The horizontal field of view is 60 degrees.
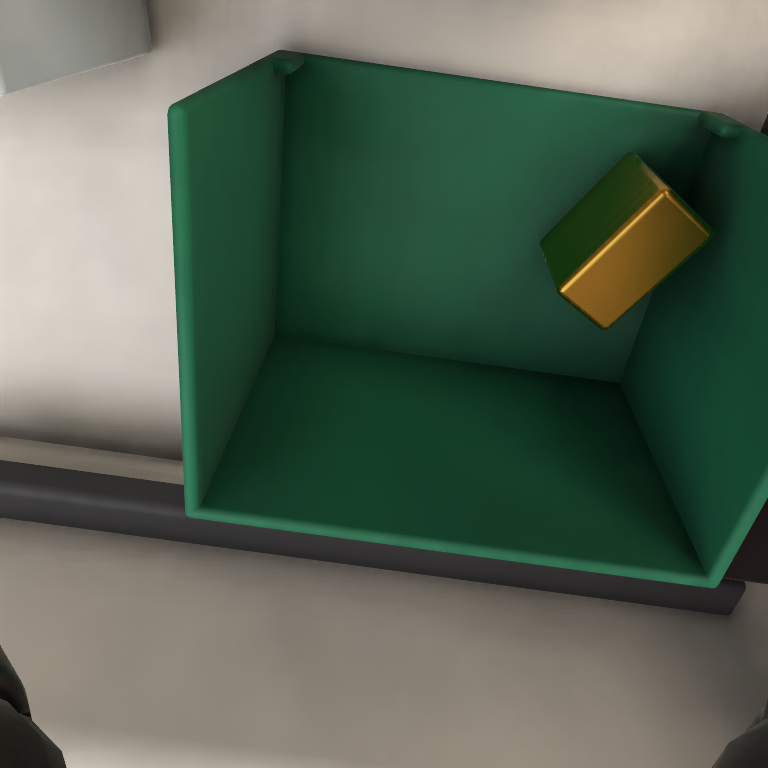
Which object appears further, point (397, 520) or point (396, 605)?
point (396, 605)

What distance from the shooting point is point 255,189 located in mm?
239

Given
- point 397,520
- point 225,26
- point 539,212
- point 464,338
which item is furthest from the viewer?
point 464,338

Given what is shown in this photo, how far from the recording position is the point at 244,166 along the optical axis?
21.8 centimetres

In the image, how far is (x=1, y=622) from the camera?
0.266 meters

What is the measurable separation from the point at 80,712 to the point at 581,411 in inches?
9.12

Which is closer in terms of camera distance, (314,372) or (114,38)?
(114,38)

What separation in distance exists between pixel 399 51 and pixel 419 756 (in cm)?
26.5

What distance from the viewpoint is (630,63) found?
25.9cm

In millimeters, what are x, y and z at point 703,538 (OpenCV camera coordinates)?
(109, 53, 229)

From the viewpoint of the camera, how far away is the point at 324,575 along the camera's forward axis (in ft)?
1.004

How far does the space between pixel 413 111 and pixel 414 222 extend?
4.5 centimetres

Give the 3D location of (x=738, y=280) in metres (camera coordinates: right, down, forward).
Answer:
(0.121, -0.035, 0.229)

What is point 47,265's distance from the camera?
31.9 cm

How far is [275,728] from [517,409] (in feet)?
0.523

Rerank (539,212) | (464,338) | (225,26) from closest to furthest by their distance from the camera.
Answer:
(225,26) → (539,212) → (464,338)

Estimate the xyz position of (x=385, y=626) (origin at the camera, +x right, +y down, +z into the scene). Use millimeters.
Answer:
(1, 104, 286)

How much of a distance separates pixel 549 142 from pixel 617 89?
0.104 ft

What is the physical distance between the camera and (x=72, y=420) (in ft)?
1.204

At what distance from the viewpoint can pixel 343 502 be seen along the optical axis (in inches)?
9.11

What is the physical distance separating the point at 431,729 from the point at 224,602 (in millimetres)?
100

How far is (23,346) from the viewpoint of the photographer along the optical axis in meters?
0.344

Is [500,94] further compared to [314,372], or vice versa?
[314,372]
